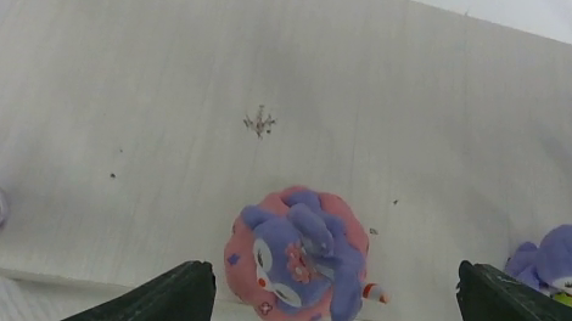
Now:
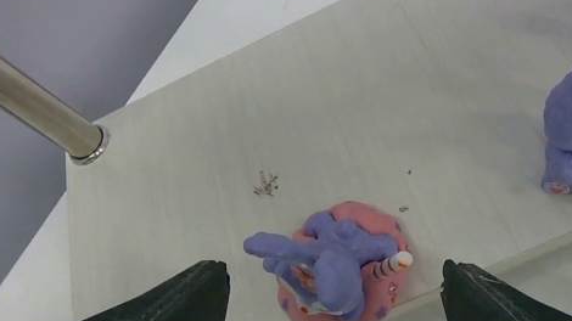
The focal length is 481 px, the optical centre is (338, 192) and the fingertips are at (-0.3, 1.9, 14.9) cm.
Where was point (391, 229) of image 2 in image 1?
[363, 247]
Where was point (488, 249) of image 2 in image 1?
[425, 312]
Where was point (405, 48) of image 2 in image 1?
[449, 86]
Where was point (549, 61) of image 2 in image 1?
[548, 187]
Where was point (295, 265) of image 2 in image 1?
[295, 244]
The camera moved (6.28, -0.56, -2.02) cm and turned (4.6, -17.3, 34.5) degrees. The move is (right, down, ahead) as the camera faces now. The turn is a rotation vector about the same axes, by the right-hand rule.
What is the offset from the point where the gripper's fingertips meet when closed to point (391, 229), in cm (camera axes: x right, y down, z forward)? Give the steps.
Match in image 1: (363, 247)
Lens distortion: small
With the camera's turn undone = (363, 247) rotated by (-4.6, 17.3, -34.5) degrees = (550, 219)
Disparity in x = 550 - 391 = 159 px
Pixels from centre = 550 - 338 = 212 px
Depth = (focal length × move right - pixels from centre × move ahead) / disparity = (481 × 6.28 - 212 × (-2.02)) / 159 = (3020.68 - (-428.24)) / 159 = 3448.92 / 159 = 21.7 cm
Right of the camera = (x - centre x) × depth / focal length = (391 - 338) × 21.7 / 481 = 2.4 cm
Down from the camera = (y - centre y) × depth / focal length = (229 - 192) × 21.7 / 481 = 1.7 cm
From the fingertips = (right, down, depth) - fingertips = (2.4, 1.7, 21.7) - (-0.3, 1.9, 14.9) = (2.7, -0.2, 6.8) cm
Between the fingers? no
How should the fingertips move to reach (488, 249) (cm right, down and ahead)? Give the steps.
Match in image 1: (425, 312)
Lens distortion: small
With the camera's turn undone = (425, 312) rotated by (-4.6, 17.3, -34.5) degrees = (660, 241)
Disparity in x = 660 - 488 = 172 px
Pixels from centre = 660 - 338 = 322 px
Depth = (focal length × move right - pixels from centre × move ahead) / disparity = (481 × 6.28 - 322 × (-2.02)) / 172 = (3020.68 - (-650.44)) / 172 = 3671.12 / 172 = 21.3 cm
Right of the camera = (x - centre x) × depth / focal length = (488 - 338) × 21.3 / 481 = 6.6 cm
Down from the camera = (y - centre y) × depth / focal length = (249 - 192) × 21.3 / 481 = 2.5 cm
From the fingertips = (right, down, depth) - fingertips = (6.6, 2.5, 21.3) - (-0.3, 1.9, 14.9) = (6.9, 0.6, 6.4) cm
Between the fingers? no
